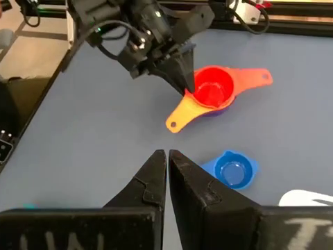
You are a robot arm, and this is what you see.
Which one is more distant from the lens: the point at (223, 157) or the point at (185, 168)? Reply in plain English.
The point at (223, 157) is further.
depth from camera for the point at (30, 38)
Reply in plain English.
The camera is 200.4 centimetres from the point at (30, 38).
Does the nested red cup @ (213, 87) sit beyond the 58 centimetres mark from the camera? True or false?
False.
